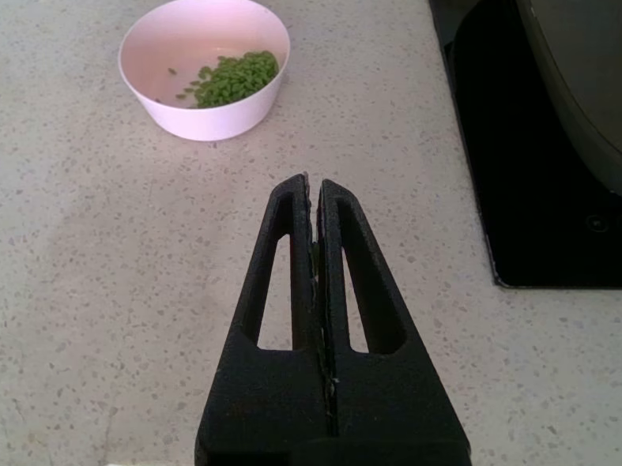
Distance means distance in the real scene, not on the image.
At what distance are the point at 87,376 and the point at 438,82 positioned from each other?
0.33 m

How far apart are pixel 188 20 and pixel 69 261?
210mm

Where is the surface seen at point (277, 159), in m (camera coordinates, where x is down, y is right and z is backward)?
(-0.052, -0.024, -0.360)

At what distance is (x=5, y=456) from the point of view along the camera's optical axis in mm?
250

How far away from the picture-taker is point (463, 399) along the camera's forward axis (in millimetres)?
283

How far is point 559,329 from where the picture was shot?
0.31 meters

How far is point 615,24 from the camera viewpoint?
0.998ft

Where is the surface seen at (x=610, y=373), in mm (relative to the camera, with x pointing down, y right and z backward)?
(76, 161, -296)

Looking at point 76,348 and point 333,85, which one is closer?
point 76,348

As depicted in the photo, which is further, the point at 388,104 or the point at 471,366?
the point at 388,104

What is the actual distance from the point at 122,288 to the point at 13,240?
8.4cm

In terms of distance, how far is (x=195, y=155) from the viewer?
356mm

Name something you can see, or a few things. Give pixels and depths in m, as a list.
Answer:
- black hob [548,190]: 0.352 m

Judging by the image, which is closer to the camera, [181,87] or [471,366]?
[471,366]

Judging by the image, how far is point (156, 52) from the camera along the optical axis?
0.38m

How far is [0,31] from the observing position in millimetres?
416

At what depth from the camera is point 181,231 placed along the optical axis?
0.32m

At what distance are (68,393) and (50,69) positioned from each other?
0.27m
